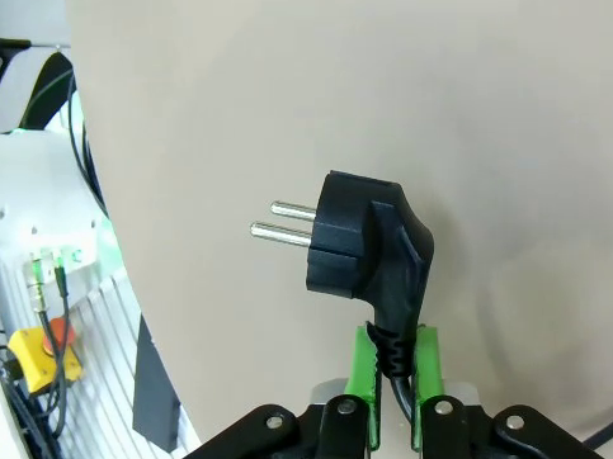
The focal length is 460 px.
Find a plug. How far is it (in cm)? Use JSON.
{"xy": [371, 250], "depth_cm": 11.4}
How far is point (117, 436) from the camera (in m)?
0.477
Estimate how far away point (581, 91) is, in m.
0.183
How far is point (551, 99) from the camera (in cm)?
18.7
